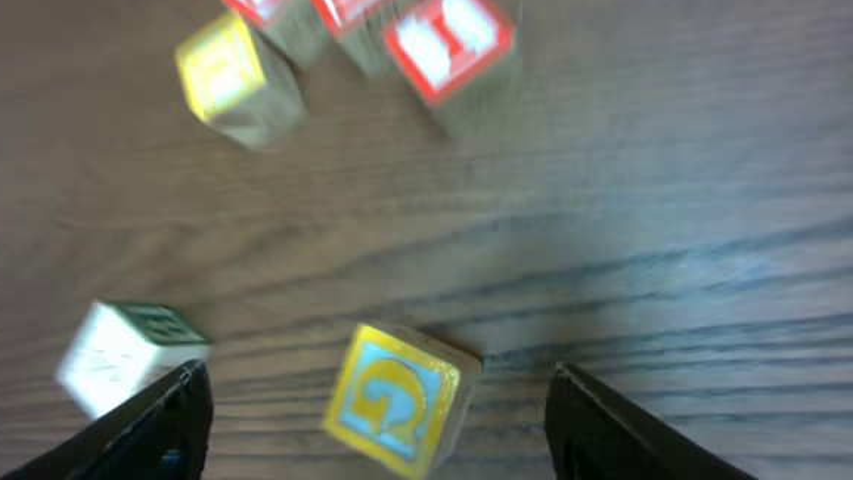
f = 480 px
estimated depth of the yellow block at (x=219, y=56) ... 17 cm
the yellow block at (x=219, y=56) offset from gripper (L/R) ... left: 6 cm
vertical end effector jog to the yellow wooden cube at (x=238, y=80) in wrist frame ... up: 4 cm
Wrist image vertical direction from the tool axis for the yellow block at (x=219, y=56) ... up
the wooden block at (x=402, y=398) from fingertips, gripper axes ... right: 1 cm, then down: 2 cm, then forward: 2 cm
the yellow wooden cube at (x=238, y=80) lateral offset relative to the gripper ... left: 5 cm
